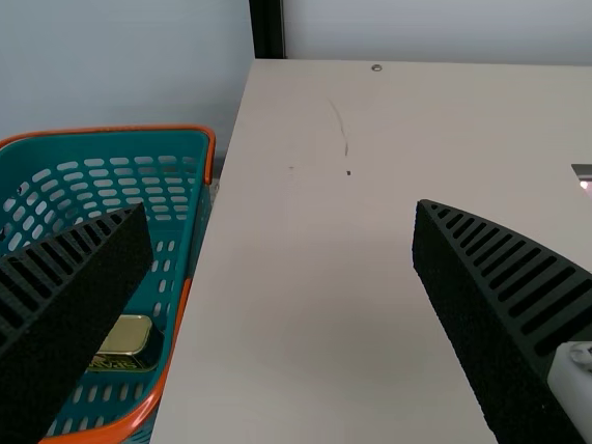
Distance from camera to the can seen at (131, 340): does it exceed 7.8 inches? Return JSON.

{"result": true}

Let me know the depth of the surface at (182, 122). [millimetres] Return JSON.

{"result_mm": 695}

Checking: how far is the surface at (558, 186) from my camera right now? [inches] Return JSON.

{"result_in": 15.2}

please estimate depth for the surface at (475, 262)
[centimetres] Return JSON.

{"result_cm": 9.4}

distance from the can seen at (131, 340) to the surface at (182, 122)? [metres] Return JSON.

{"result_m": 0.376}

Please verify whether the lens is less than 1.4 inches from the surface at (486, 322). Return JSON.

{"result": false}

